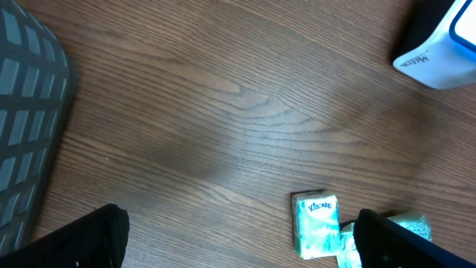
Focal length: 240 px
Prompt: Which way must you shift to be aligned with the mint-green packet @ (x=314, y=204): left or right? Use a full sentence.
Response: For alignment with the mint-green packet @ (x=314, y=204), the direction of travel is right.

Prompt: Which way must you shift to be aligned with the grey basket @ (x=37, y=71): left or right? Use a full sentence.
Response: For alignment with the grey basket @ (x=37, y=71), the direction of travel is left.

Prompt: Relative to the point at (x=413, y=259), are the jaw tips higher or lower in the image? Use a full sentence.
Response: In the image, the jaw tips appear higher than the point at (x=413, y=259).

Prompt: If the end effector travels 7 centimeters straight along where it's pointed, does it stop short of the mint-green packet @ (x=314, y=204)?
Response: Yep.

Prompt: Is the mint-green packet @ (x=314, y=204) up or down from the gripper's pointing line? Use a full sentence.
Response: In the end effector's frame, the vertical direction toward the mint-green packet @ (x=314, y=204) is down.

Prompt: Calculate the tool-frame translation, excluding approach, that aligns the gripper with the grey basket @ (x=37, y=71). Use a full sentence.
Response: The alignment correction needed for the grey basket @ (x=37, y=71) in the end effector's frame is 6.0 inches to the left and 1.4 inches up.

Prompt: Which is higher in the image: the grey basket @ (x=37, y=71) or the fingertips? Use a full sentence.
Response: In the image, the grey basket @ (x=37, y=71) appears higher than the fingertips.

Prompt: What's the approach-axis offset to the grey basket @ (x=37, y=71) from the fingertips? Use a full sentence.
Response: Ignoring sideways offset, the grey basket @ (x=37, y=71) is ahead of the fingertips along the gripper's pointing direction by 4.5 inches.

